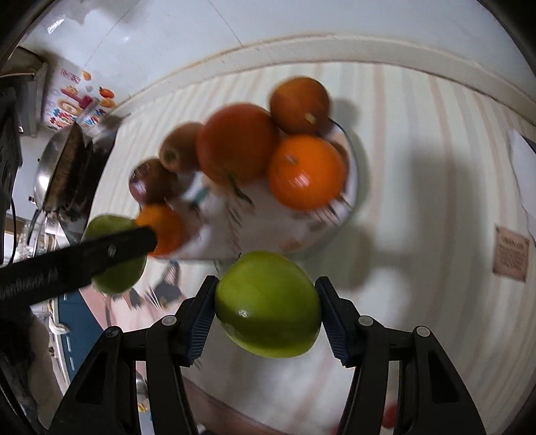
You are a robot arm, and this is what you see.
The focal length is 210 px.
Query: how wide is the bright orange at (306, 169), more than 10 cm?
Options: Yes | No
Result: No
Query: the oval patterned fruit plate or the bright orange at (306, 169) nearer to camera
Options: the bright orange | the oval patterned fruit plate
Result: the bright orange
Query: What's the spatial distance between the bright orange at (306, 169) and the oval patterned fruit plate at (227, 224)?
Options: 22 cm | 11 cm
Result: 11 cm
